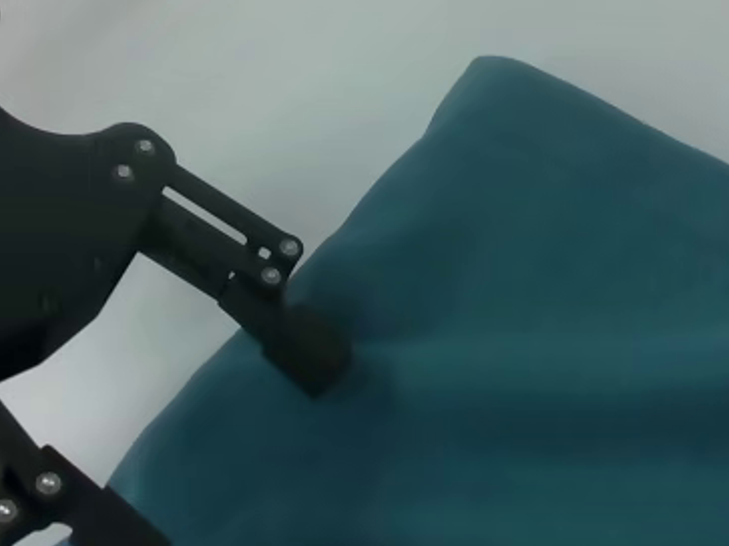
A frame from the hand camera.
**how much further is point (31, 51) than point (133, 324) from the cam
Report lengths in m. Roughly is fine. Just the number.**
0.14

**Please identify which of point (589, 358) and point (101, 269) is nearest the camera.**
point (101, 269)

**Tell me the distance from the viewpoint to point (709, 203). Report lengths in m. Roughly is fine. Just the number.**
0.35

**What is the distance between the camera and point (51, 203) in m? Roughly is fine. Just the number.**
0.25

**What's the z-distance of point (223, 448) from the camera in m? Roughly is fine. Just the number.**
0.35

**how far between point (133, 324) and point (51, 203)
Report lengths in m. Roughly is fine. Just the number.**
0.17

